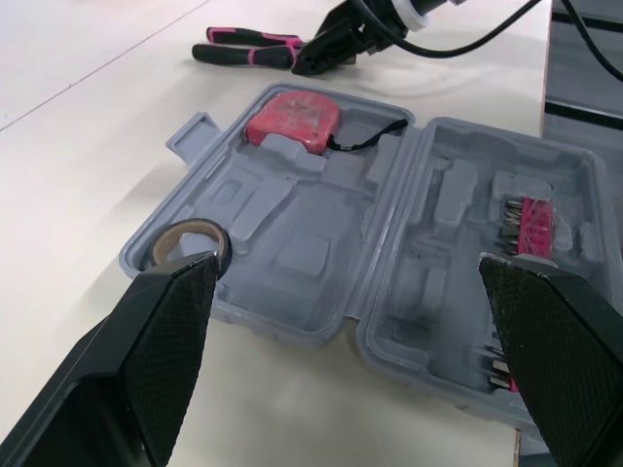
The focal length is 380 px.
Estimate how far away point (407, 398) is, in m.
0.169
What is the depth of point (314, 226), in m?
0.227
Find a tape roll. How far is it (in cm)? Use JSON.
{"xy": [169, 237], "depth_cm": 21.5}
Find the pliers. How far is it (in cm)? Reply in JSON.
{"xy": [275, 51], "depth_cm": 35.3}
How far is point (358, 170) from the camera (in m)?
0.258
